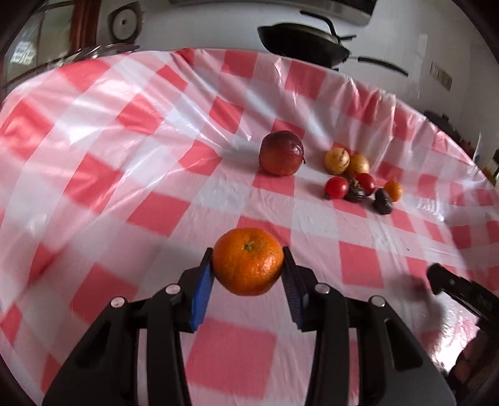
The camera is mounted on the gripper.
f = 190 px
what depth is the small red tomato at (336, 186) at
[cm] No need to be exact. Tell me briefly.
=> Somewhere near 24 centimeters.
what depth is the dark brown round fruit at (281, 150) at
[cm] No need to be exact. Tell me briefly.
=> Somewhere near 23 centimeters.
what depth is the black pan at (286, 44) at
[cm] No need to be exact. Tell me briefly.
=> Somewhere near 39 centimeters.
Estimate the dark brown round fruit at (281, 150)'s real width, not how big it looks in the image. [cm] No need to be exact. Tell me briefly.
=> 6 centimeters wide.
